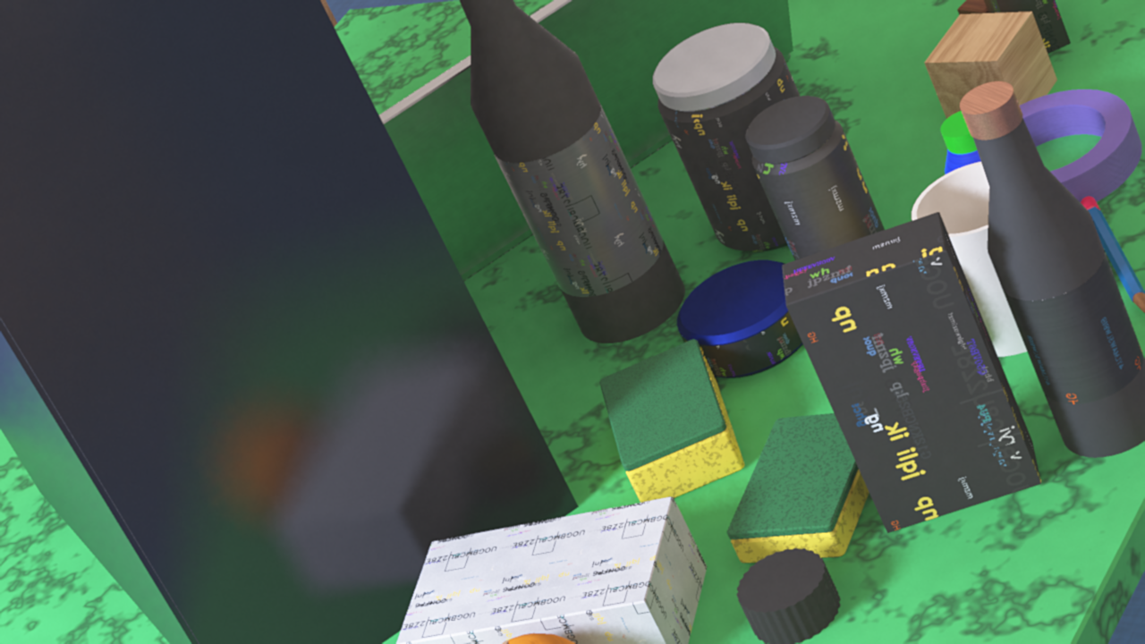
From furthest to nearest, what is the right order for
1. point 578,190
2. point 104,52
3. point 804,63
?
point 804,63 → point 578,190 → point 104,52

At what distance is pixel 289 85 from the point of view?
5.817 feet

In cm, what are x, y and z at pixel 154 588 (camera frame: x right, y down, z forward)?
(-24.7, 15.8, 186.8)

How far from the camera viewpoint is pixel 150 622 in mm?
2044

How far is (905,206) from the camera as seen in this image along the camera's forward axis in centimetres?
208.7

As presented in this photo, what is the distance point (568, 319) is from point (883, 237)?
1.426 ft

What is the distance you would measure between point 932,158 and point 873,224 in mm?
125

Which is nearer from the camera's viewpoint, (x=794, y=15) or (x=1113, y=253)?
(x=1113, y=253)

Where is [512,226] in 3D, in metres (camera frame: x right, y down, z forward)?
(-0.043, -0.067, 2.229)

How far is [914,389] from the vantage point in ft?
5.77

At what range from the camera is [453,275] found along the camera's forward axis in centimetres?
186.2

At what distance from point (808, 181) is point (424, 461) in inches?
11.97

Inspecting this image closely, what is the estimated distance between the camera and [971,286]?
1.88 metres

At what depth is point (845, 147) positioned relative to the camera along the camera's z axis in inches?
78.39

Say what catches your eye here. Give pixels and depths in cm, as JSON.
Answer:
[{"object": "can", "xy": [741, 319], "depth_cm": 198.9}, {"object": "jar", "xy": [810, 176], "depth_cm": 197.9}]

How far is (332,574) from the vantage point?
189.2 cm

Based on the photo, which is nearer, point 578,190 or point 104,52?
point 104,52

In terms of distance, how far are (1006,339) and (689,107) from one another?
0.28 m
